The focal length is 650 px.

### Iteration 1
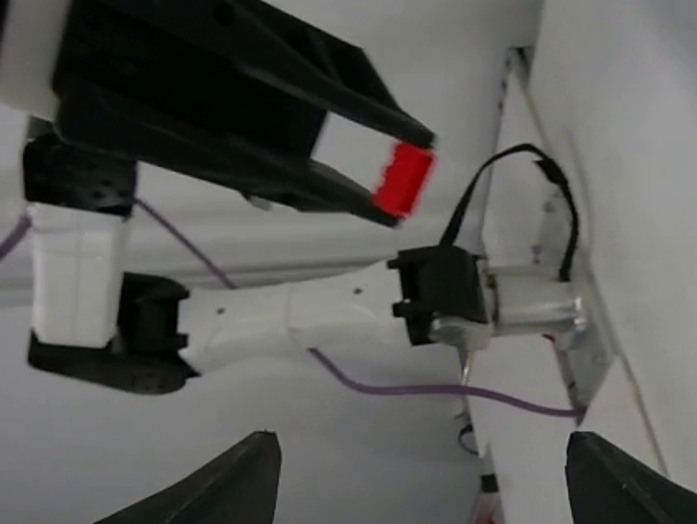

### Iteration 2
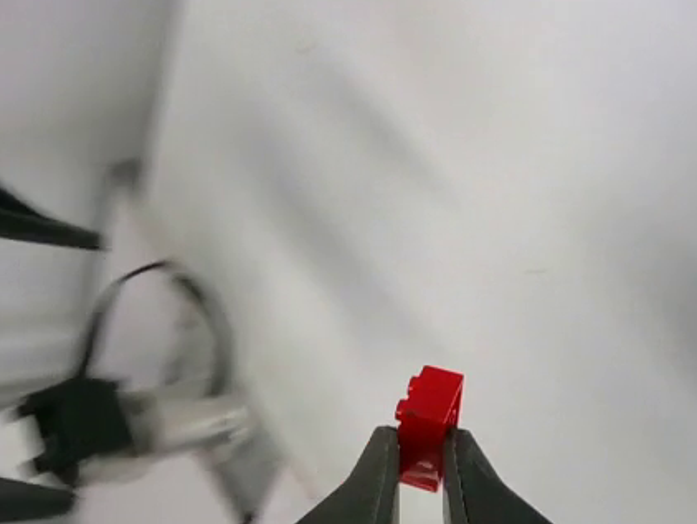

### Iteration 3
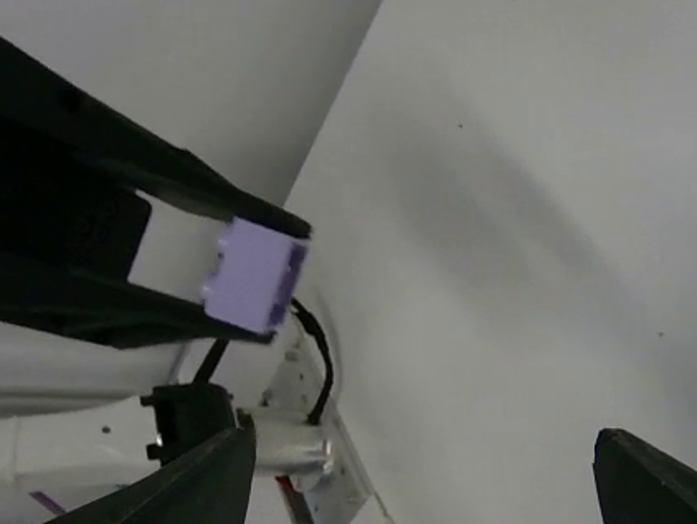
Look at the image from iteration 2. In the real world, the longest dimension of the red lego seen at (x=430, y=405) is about 1 inch.
